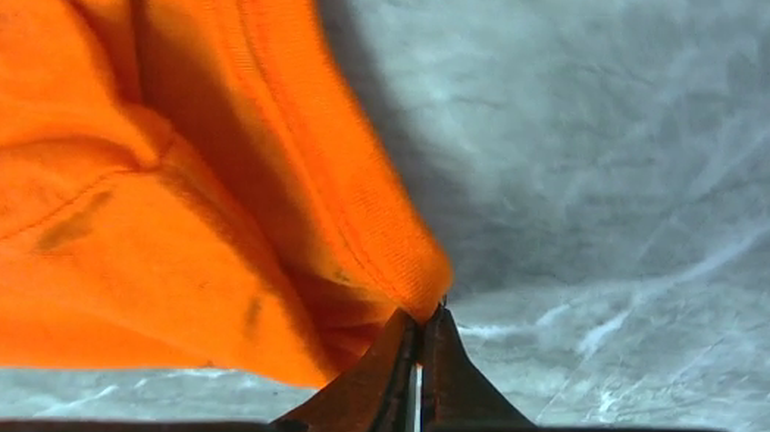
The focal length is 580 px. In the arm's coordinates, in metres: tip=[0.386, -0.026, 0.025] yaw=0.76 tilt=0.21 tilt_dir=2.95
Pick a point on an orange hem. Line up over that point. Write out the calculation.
Orange hem: pixel (329, 163)
Spot straight below the gripper: (430, 285)
Offset right in the picture ≈ -0.020 m
Offset up in the picture ≈ 0.041 m
Picture right, in the arm's axes = (cos(yaw), sin(yaw)) = (cos(0.76), sin(0.76)) = (0.725, 0.689)
Picture up, in the arm's axes = (-sin(yaw), cos(yaw)) = (-0.689, 0.725)
Move = offset right × picture right + offset up × picture up = -0.020 × (0.725, 0.689) + 0.041 × (-0.689, 0.725) = (-0.043, 0.016) m
Target = tip + move = (0.386, -0.026) + (-0.043, 0.016) = (0.343, -0.010) m
Distance to move = √((-0.043)² + 0.016²) = 0.046 m
Lined up before the move (within 0.02 m)? 0.046 ≥ 0.02, so no
